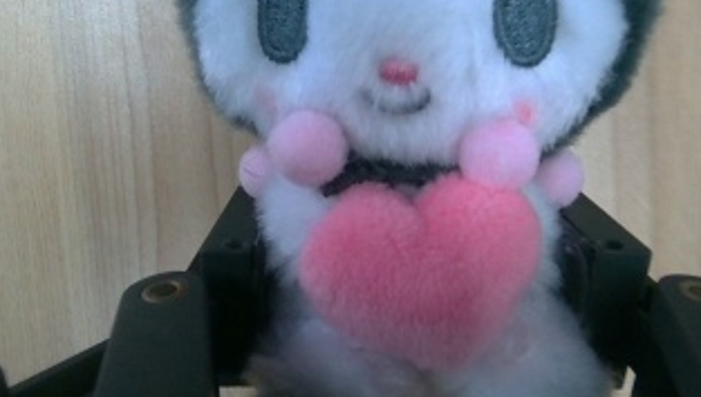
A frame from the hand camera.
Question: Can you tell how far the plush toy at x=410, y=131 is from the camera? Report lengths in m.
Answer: 0.067 metres.

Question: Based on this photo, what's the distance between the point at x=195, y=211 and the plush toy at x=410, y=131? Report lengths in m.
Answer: 0.093 metres.

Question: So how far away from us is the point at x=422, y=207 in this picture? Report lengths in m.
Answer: 0.068 metres.

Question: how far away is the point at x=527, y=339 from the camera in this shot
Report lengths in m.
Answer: 0.072 metres.

